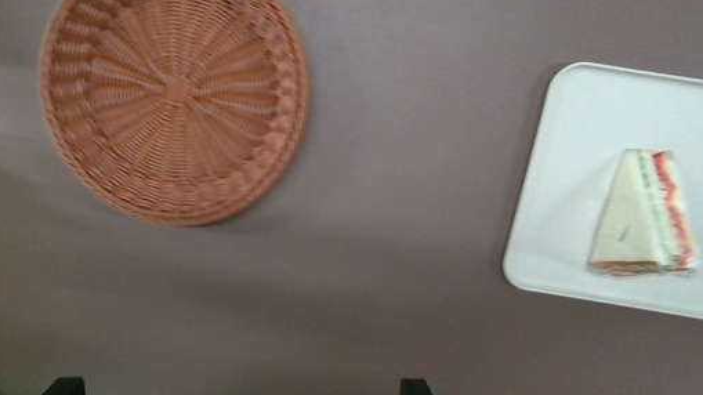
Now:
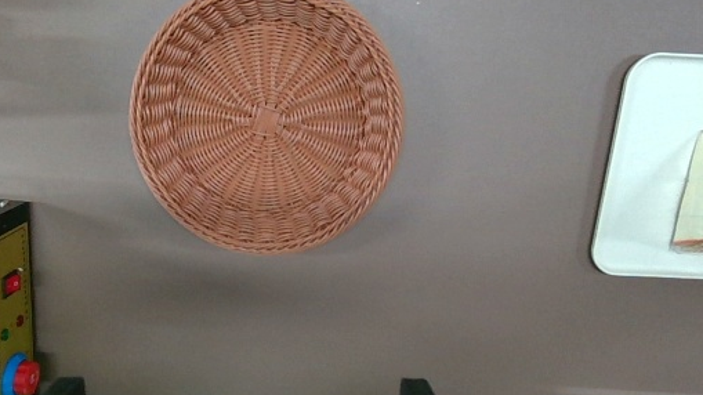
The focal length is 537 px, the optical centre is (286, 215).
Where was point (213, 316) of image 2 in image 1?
[117, 284]
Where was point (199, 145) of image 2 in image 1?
[111, 109]
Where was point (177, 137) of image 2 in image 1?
[91, 98]
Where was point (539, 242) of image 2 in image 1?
[450, 247]
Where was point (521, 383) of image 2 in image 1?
hidden
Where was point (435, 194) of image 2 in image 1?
[347, 184]
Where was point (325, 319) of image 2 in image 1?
[227, 300]
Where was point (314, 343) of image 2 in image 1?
[215, 323]
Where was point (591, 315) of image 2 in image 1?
[500, 330]
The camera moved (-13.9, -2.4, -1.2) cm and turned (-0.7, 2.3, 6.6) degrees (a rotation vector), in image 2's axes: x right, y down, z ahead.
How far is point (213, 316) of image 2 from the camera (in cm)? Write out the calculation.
In image 1: (117, 284)
Lens distortion: small
With the camera's turn undone = (117, 284) rotated by (0.7, -2.3, -6.6) degrees = (102, 299)
Disparity in x = 102 - 213 = -111 px
Pixels from centre = 102 - 286 = -184 px
Depth = (focal length * move right - pixels from centre * move ahead) / disparity = (537 * (-13.9) - (-184) * (-1.2)) / (-111) = (-7464.3 - 220.8) / (-111) = -7685.1 / (-111) = 69.2 cm
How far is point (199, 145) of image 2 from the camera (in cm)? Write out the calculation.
In image 1: (111, 109)
Lens distortion: small
With the camera's turn undone = (111, 109) rotated by (0.7, -2.3, -6.6) degrees = (75, 123)
Disparity in x = 75 - 199 = -124 px
Pixels from centre = 75 - 286 = -211 px
Depth = (focal length * move right - pixels from centre * move ahead) / disparity = (537 * (-13.9) - (-211) * (-1.2)) / (-124) = (-7464.3 - 253.2) / (-124) = -7717.5 / (-124) = 62.2 cm
